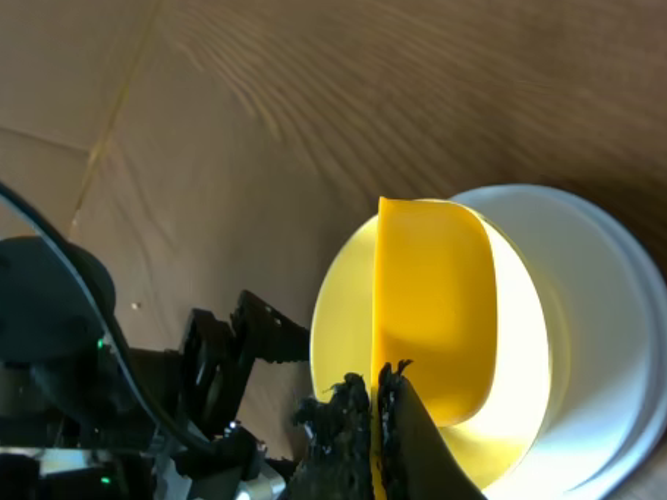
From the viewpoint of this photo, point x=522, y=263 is 0.155 meters away.
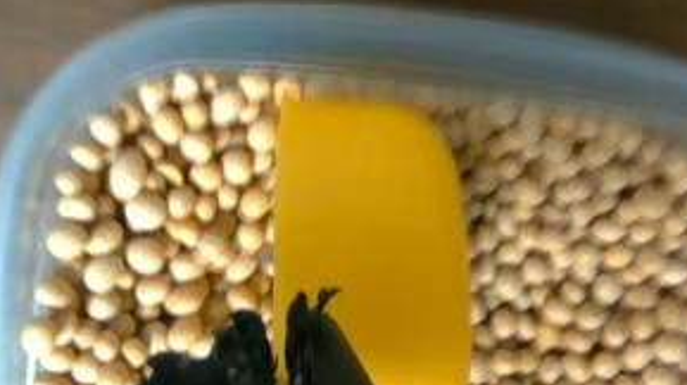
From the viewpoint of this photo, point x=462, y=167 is 0.176 meters away.
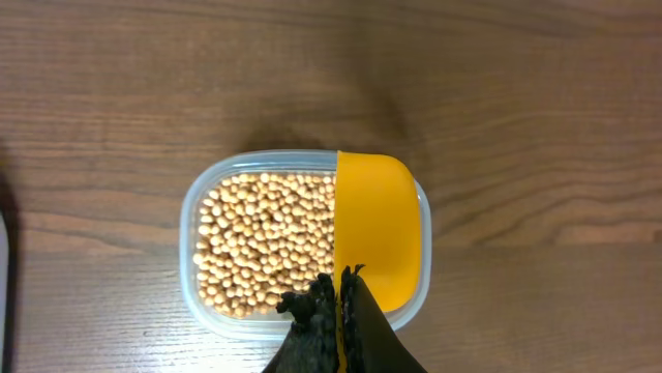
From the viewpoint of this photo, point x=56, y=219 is 0.265 meters away.
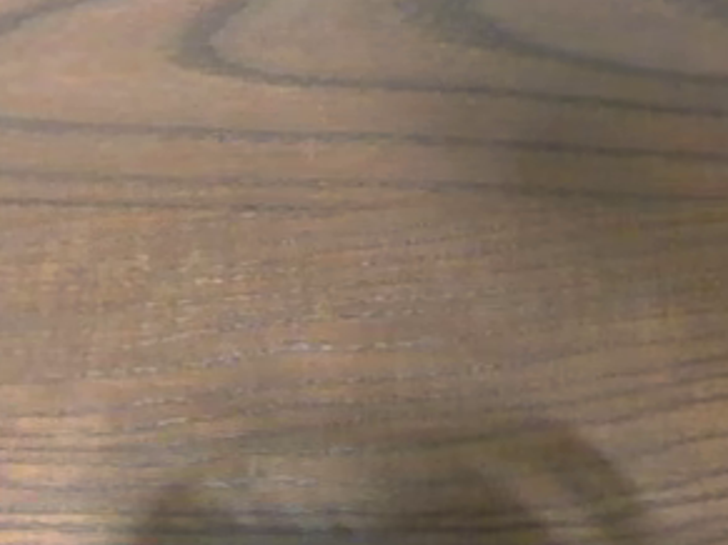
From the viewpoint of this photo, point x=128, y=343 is 0.281 meters away.
